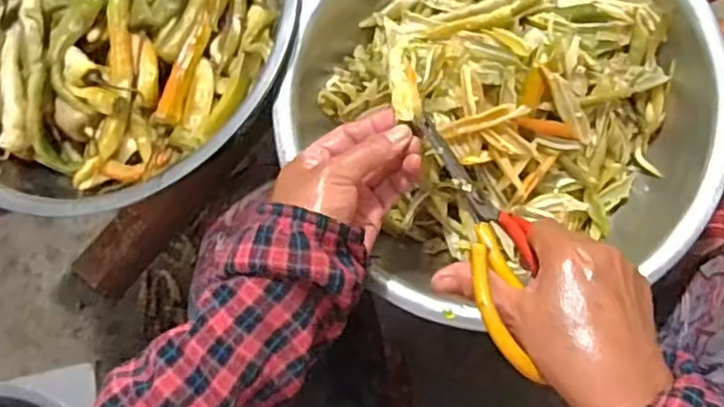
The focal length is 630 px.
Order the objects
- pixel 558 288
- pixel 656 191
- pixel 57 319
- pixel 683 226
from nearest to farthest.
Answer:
pixel 558 288, pixel 683 226, pixel 656 191, pixel 57 319

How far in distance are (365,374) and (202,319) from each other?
0.200m

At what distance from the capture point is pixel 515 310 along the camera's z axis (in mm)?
356

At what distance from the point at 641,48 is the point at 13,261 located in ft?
3.061

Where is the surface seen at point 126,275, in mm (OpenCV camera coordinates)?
(-211, 64, 624)

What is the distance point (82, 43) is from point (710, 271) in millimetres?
574

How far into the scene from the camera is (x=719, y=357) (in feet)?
1.371

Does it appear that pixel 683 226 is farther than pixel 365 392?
No

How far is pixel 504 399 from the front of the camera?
85.8 cm

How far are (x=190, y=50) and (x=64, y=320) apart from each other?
1.815 feet

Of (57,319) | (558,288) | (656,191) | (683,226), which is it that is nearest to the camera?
(558,288)

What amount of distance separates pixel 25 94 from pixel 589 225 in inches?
19.53

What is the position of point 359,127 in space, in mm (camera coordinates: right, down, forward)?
(0, -52, 433)

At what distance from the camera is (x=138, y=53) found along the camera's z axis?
592 mm

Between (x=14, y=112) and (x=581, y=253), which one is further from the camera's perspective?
(x=14, y=112)

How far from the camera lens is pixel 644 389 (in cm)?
32.8

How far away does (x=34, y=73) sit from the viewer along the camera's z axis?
57.9 cm

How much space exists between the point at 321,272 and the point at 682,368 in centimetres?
20.4

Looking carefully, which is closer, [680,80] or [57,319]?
[680,80]

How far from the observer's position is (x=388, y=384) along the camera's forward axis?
861 mm

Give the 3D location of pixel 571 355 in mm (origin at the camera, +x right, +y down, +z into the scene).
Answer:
(115, 82, 338)

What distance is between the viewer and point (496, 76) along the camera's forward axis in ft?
1.552

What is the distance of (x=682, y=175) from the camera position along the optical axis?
49.1 cm
